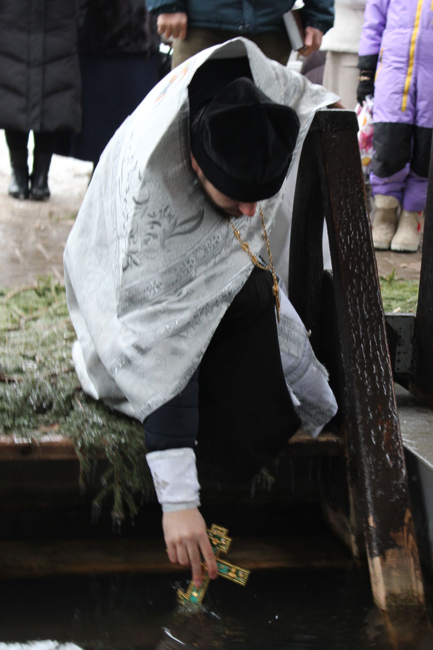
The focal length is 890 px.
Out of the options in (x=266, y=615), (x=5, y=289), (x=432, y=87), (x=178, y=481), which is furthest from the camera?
(x=432, y=87)

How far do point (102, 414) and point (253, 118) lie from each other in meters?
1.02

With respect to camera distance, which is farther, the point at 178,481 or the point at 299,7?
the point at 299,7

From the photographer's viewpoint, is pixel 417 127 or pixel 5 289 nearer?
pixel 5 289

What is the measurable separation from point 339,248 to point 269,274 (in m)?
0.28

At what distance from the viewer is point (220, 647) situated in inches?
89.9

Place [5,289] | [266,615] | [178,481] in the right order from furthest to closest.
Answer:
[5,289]
[266,615]
[178,481]

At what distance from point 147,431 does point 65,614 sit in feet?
2.03

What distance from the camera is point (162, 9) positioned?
3.83m

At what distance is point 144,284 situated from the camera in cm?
223

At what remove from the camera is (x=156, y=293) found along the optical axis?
224cm

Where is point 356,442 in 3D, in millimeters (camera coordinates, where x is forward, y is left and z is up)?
(2619, -411, -343)

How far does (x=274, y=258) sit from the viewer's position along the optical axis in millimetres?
2987

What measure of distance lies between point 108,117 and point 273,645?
3964 millimetres

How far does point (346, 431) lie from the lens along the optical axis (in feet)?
8.93

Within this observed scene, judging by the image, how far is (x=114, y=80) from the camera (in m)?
5.50

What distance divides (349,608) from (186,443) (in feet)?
2.54

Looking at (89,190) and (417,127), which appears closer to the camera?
(89,190)

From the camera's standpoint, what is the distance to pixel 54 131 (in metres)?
5.43

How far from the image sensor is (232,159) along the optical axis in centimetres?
206

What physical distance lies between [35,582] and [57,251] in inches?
105

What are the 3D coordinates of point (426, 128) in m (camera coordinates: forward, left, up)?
(5.18, -1.22, 1.14)

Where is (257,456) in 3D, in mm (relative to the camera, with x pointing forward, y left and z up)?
(2552, -118, -375)
